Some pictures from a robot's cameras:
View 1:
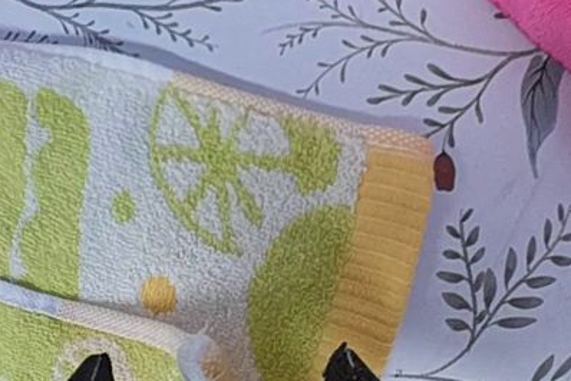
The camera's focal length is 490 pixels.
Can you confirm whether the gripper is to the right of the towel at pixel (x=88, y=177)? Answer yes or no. yes
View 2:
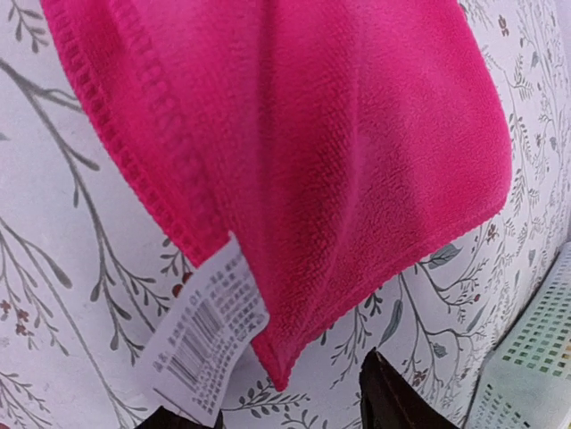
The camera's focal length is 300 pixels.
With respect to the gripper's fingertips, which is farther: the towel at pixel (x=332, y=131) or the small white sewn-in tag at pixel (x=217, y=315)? towel
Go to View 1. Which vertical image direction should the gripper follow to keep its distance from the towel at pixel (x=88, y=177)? down
